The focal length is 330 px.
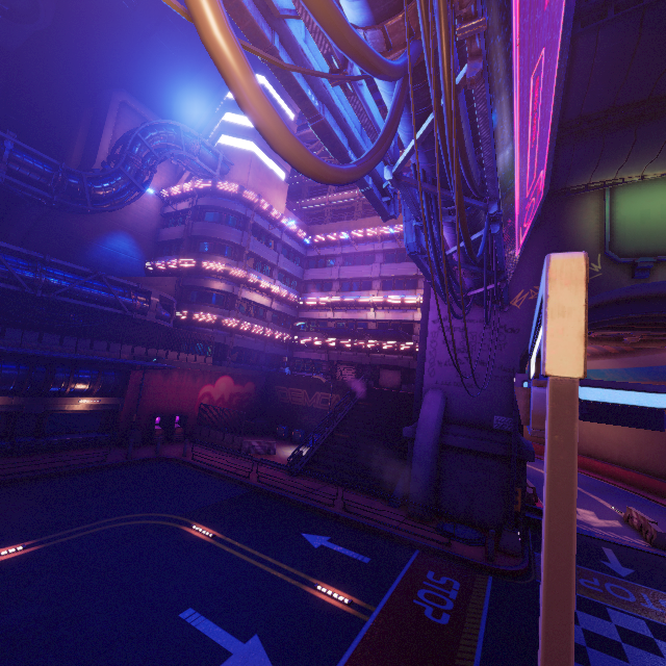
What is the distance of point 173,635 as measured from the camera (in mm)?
7648

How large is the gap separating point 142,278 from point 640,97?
30499 millimetres

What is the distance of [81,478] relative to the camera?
16.3 m

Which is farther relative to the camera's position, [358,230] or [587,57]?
[358,230]

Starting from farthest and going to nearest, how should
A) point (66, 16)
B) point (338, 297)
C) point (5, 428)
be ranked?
point (66, 16)
point (338, 297)
point (5, 428)

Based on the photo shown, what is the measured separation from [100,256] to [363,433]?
2704 cm

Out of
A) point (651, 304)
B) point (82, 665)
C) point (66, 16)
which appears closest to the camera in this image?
point (82, 665)

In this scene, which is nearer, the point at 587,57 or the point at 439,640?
the point at 439,640

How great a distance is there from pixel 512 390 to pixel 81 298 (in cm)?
2406

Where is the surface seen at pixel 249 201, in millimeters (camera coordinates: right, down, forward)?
(-8113, -12749, 32250)

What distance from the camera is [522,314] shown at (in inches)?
660

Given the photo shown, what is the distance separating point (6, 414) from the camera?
17859mm

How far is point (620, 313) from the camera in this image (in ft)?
55.6

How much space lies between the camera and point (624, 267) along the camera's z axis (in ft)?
49.6

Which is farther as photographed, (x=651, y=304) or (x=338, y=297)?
(x=338, y=297)

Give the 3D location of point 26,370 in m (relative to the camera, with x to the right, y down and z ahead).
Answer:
(-16.81, 2.08, 18.27)

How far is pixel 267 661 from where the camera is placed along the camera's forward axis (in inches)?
286

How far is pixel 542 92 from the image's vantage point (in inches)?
304

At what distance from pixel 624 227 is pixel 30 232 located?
37.3 meters

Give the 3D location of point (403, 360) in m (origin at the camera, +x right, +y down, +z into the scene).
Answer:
(6.88, 2.70, 32.59)

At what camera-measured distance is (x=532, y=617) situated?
32.3ft

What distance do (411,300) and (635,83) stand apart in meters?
23.3

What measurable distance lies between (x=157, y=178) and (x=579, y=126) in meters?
35.1
